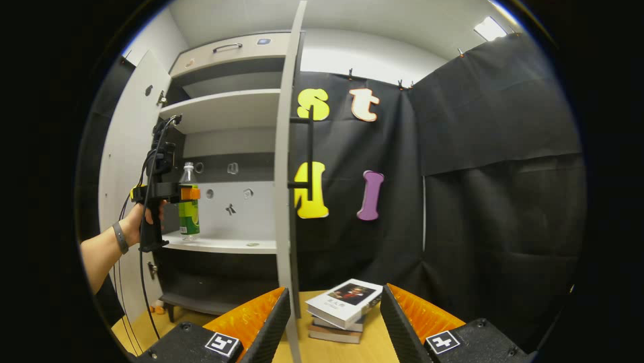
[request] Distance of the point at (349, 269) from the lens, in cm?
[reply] Approximately 101.4cm
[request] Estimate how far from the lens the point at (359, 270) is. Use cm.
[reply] Approximately 102.7cm
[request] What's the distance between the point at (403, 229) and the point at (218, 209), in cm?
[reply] Approximately 96.8cm
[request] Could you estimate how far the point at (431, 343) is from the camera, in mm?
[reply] Approximately 48mm
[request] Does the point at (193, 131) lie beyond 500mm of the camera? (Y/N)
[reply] Y
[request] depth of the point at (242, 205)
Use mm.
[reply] Approximately 676mm
